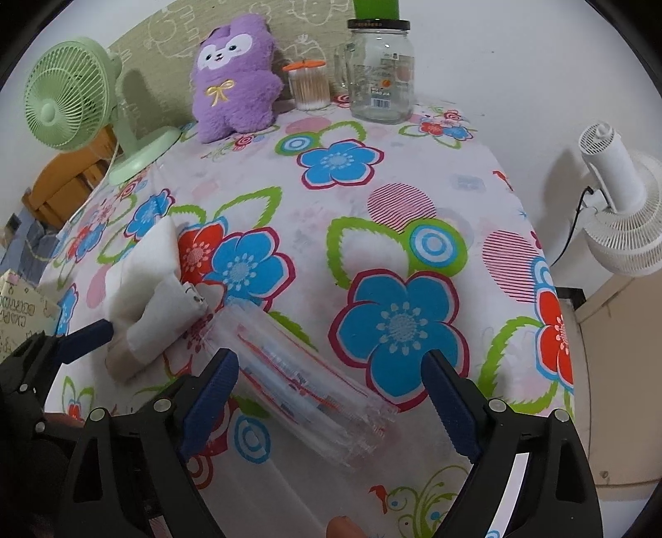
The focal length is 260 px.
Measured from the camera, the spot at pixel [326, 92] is 0.300 m away.
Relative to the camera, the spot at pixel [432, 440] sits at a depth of 0.103 m.
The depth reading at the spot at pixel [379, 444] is 0.106 m.
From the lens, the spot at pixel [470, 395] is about 0.073 m away.
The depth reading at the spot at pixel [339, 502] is 0.091 m.
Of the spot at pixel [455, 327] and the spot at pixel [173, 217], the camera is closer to the spot at pixel [455, 327].
